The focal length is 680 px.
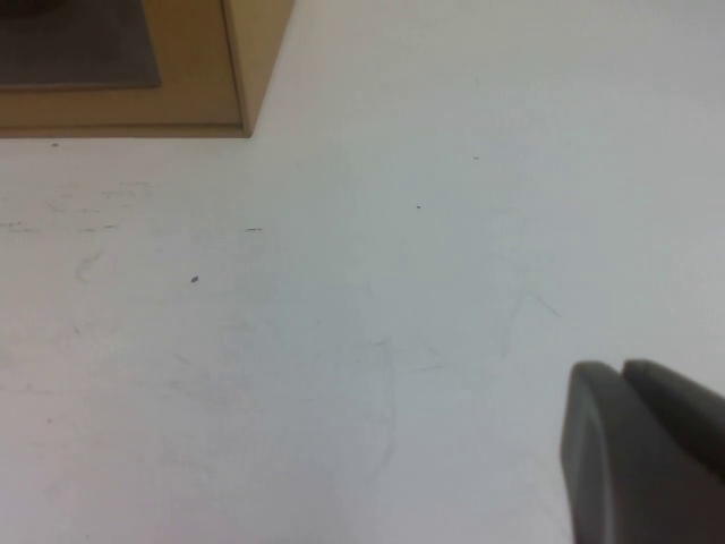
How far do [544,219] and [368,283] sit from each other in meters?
0.107

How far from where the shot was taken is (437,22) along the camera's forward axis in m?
0.576

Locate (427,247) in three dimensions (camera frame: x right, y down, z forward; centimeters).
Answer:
(3.8, -1.7, 35.4)

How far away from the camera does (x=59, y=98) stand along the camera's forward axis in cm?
43.6

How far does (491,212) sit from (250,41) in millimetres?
192

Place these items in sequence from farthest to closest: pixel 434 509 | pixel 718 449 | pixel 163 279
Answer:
pixel 163 279 → pixel 434 509 → pixel 718 449

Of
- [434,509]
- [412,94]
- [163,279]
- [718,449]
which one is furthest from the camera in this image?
[412,94]

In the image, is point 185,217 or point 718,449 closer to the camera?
point 718,449

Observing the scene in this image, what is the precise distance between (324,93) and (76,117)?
166 millimetres

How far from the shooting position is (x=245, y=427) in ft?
0.894

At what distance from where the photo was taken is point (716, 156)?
40.9cm

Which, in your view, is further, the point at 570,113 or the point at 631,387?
the point at 570,113

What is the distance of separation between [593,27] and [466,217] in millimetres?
283

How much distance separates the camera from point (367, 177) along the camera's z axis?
1.329 feet

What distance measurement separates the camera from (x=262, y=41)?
0.473m

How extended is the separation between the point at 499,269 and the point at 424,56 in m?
0.251

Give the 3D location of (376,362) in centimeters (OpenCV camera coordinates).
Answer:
(1.0, 3.6, 29.6)

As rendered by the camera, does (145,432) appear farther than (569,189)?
No

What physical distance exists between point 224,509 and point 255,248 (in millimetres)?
149

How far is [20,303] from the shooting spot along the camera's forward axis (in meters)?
0.331

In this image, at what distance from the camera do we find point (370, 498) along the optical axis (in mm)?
248

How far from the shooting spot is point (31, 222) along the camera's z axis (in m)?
0.381

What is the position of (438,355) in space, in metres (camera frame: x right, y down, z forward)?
(0.037, 0.033, 0.298)
